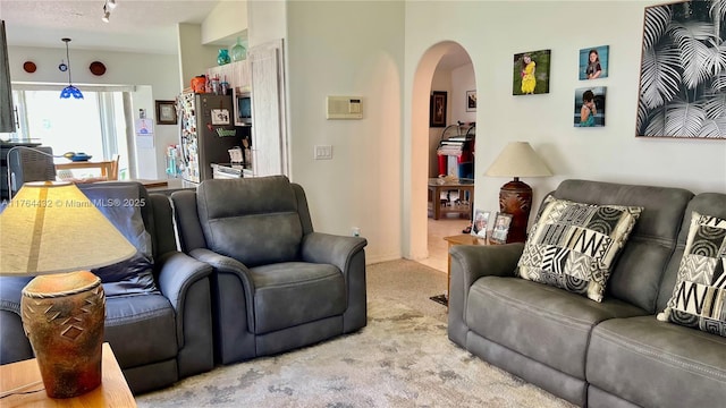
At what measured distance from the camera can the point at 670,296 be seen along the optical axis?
244 centimetres

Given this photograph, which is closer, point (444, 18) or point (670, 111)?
point (670, 111)

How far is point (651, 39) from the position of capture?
2.90 m

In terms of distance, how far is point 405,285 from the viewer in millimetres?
4250

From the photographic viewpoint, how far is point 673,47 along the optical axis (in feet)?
9.24

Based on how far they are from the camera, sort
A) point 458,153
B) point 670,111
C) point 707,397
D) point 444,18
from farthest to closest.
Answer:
1. point 458,153
2. point 444,18
3. point 670,111
4. point 707,397

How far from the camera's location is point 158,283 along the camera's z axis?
9.18ft

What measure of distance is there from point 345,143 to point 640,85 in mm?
2463

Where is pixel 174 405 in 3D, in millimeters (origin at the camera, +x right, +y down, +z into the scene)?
(-894, 953, 2434)

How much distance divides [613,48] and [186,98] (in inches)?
186

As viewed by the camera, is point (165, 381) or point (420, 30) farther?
point (420, 30)

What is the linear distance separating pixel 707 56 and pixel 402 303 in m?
2.42

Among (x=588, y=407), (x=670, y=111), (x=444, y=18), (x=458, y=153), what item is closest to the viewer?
(x=588, y=407)

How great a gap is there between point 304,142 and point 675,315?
310 cm

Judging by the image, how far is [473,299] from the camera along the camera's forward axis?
9.33 feet

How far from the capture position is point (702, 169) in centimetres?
276

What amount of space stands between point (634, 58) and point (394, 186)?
8.13ft

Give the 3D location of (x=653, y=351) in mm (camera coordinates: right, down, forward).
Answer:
(1153, 587, 2037)

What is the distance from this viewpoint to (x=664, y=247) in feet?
8.49

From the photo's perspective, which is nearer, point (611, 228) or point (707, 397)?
point (707, 397)

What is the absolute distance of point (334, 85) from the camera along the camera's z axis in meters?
4.57

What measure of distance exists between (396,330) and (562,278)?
1.12 metres

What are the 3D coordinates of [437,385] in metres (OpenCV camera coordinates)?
(0.38, 0.93, 2.62)
